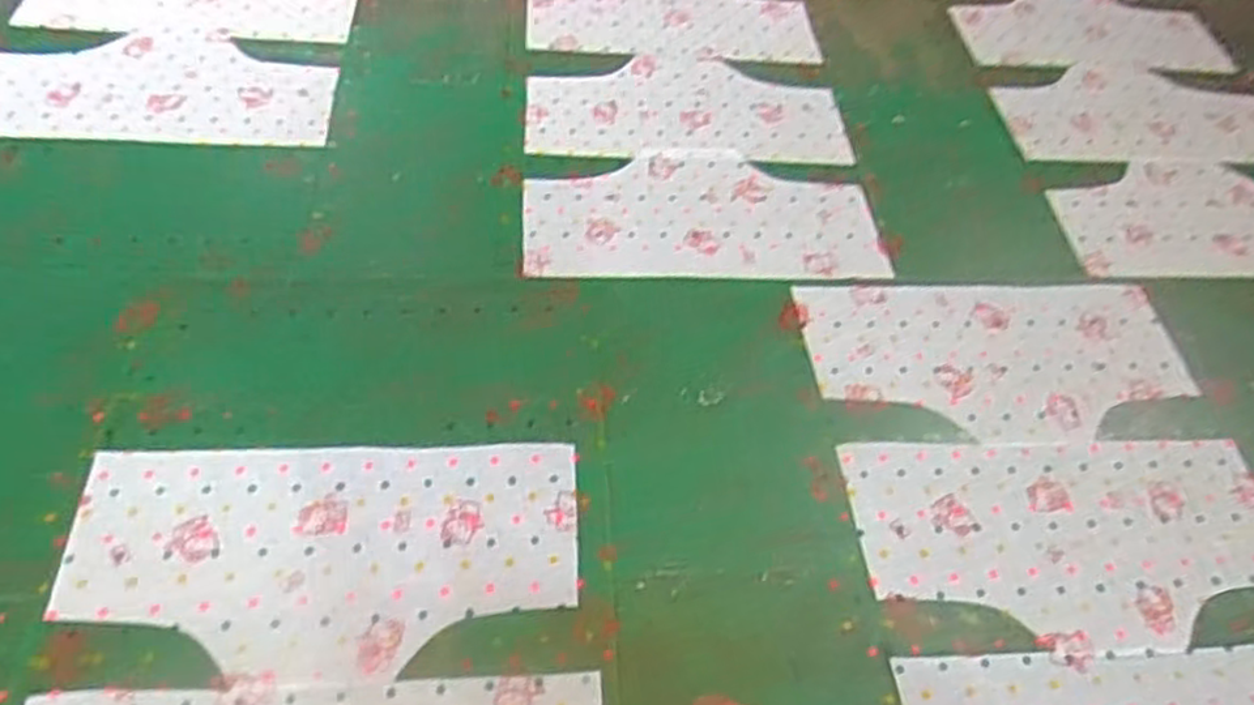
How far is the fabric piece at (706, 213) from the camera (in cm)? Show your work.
Edge pixels: (523, 213), (872, 216)
Physical size ~ 32.2 cm
Size in the image = sqrt((872 - 523)**2 + (216 - 213)**2) = 349 px
Focal length ~ 880 px
Distance from the camera = focal length * physical size / size in the image = 880 * 32.2 / 349 = 81.2 cm
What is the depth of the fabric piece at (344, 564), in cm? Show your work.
Edge pixels: (56, 571), (579, 561)
Physical size ~ 34.1 cm
Size in the image = sqrt((579 - 56)**2 + (571 - 561)**2) = 523 px
Distance from the camera = focal length * physical size / size in the image = 880 * 34.1 / 523 = 57.4 cm
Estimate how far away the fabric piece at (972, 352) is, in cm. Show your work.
Edge pixels: (811, 363), (1185, 363)
Physical size ~ 31.3 cm
Size in the image = 1185 - 811 = 374 px
Distance from the camera = focal length * physical size / size in the image = 880 * 31.3 / 374 = 73.6 cm
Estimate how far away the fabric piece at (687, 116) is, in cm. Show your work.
Edge pixels: (525, 104), (841, 114)
Physical size ~ 32.6 cm
Size in the image = sqrt((841 - 525)**2 + (114 - 104)**2) = 316 px
Distance from the camera = focal length * physical size / size in the image = 880 * 32.6 / 316 = 90.8 cm
